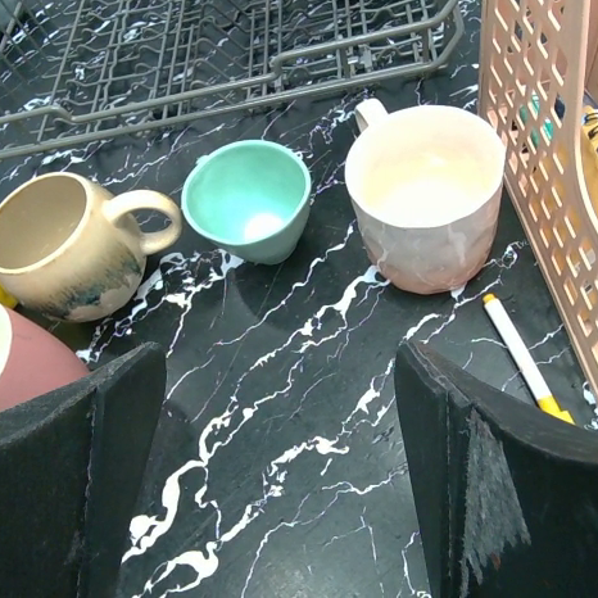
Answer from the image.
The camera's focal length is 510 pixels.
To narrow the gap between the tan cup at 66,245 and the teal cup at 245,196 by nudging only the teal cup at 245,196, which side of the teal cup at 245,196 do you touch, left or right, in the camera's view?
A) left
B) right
B) right

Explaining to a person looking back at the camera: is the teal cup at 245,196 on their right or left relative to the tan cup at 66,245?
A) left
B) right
A) left

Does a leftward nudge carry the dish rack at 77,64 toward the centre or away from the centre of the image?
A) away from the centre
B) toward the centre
A) away from the centre

